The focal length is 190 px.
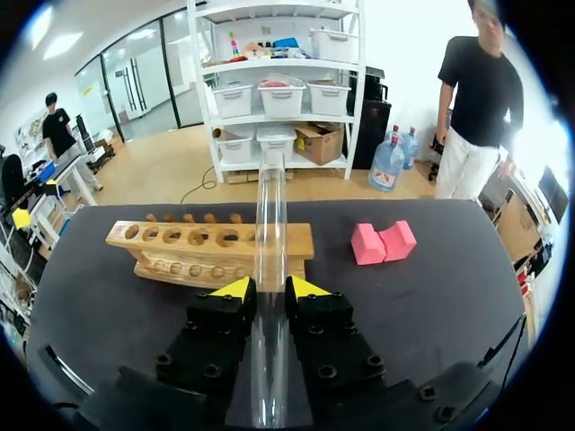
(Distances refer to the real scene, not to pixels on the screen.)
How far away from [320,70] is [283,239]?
5.931ft

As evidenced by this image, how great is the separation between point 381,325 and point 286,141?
1.384m

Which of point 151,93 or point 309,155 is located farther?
point 151,93

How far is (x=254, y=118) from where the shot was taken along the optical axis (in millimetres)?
1248

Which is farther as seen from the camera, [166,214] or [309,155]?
[309,155]

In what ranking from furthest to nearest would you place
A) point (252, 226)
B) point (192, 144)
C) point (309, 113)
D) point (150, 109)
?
point (150, 109) → point (192, 144) → point (309, 113) → point (252, 226)

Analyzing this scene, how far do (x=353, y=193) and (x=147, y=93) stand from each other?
387.8 centimetres

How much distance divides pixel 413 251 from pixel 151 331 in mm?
388

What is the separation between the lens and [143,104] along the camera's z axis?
2614 millimetres

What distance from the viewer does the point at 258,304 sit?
0.101m

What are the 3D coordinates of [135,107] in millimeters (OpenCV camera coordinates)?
(-2905, -2109, 2697)

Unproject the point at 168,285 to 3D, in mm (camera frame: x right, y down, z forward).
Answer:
(-144, 104, 212)

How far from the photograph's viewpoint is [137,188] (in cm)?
175.3

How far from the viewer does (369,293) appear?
0.658 feet

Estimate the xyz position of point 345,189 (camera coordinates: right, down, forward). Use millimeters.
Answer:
(588, -169, 1524)

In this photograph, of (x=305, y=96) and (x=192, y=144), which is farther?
(x=192, y=144)

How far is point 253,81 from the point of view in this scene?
142.3cm

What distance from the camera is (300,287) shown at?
0.093m

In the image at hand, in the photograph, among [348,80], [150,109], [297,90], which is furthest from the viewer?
[150,109]

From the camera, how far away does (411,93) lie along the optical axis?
1.356 m

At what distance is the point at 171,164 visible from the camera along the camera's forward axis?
2025 millimetres

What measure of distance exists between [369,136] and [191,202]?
1660 mm

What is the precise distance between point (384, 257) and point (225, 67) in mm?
1354
